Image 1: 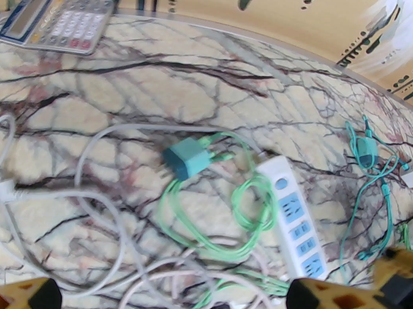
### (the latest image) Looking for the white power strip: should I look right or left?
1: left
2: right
2

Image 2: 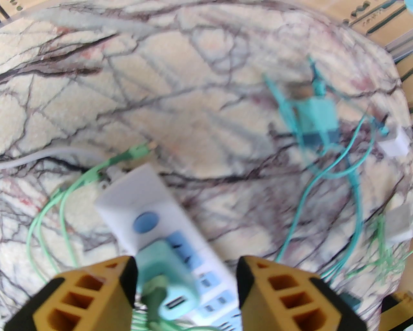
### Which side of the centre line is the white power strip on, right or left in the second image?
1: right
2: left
2

